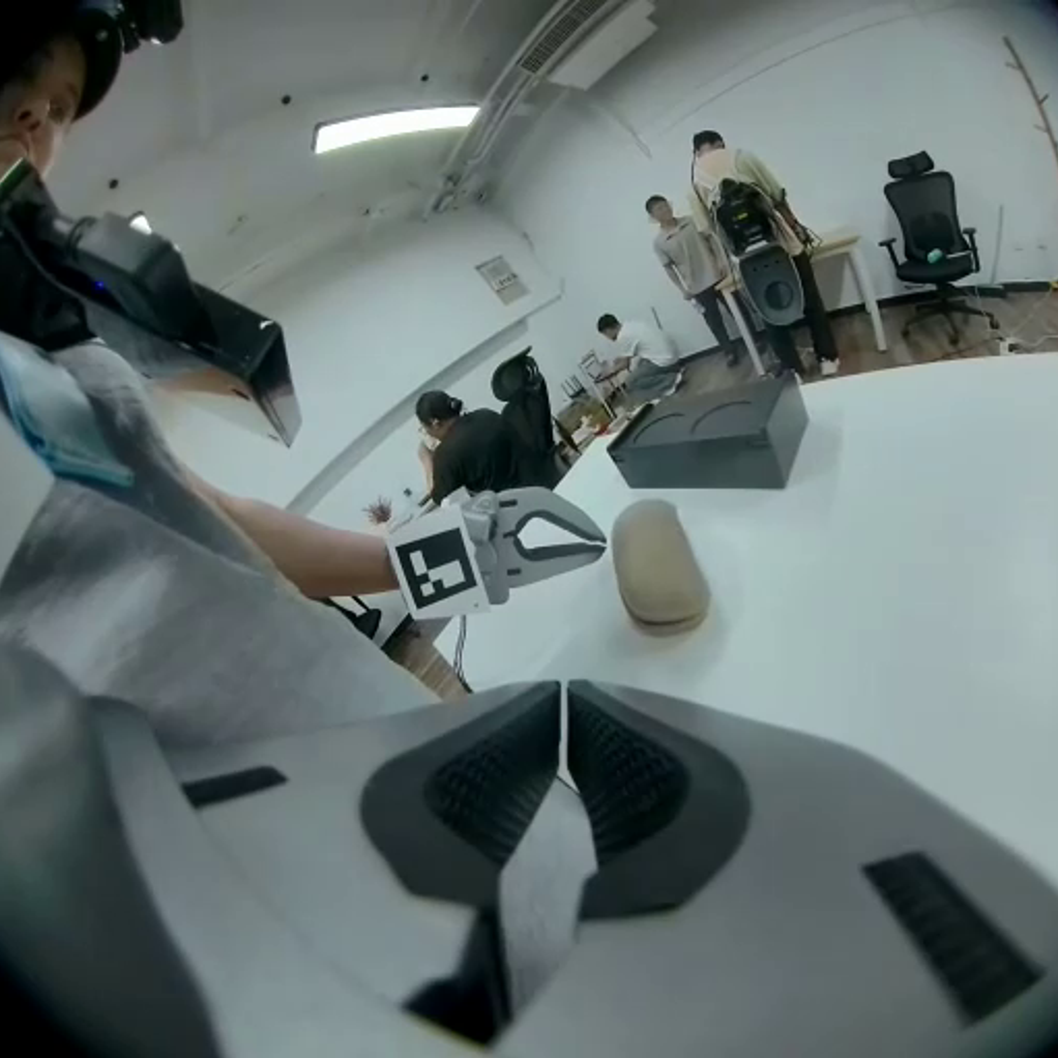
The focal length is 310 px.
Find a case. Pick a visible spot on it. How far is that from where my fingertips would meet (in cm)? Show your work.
Where the fingertips would meet: pixel (537, 671), depth ≈ 10.7 cm
Case: pixel (663, 557), depth ≈ 26.0 cm
Forward = object depth - fingertip depth = 26.0 - 10.7 = 15.3 cm
Right of the fingertips ≈ 9.9 cm
Down from the fingertips ≈ -2.4 cm
Total distance = √(forward² + right² + down²) = √(15.3² + 9.9² + (-2.4)²) = 18.4 cm
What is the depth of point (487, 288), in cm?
254.7
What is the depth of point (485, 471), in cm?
132.2
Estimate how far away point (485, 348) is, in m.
2.595
